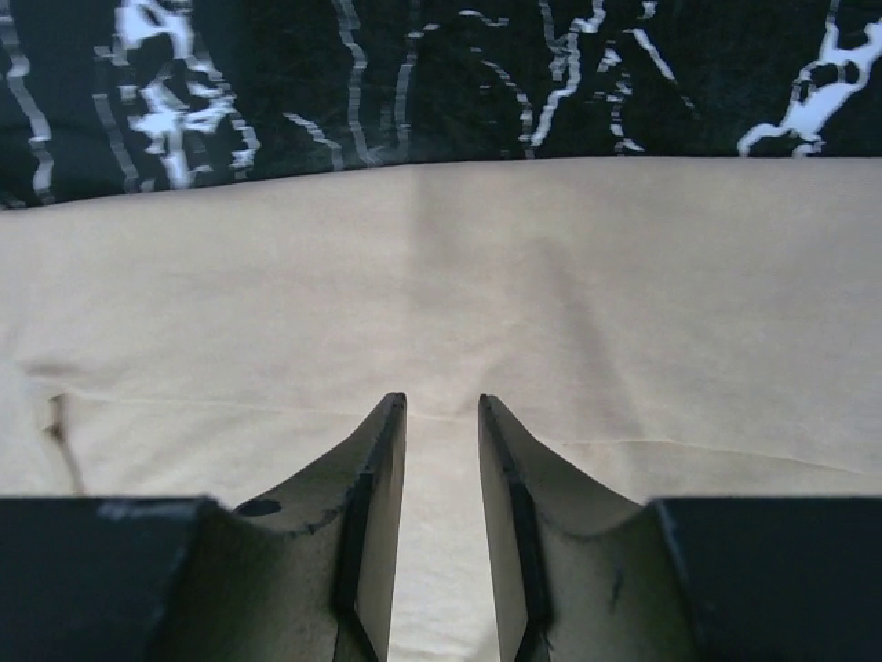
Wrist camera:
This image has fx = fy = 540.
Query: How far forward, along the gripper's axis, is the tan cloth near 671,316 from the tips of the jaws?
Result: 4.2 centimeters
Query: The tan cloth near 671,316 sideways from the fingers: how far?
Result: 7.9 centimeters to the right
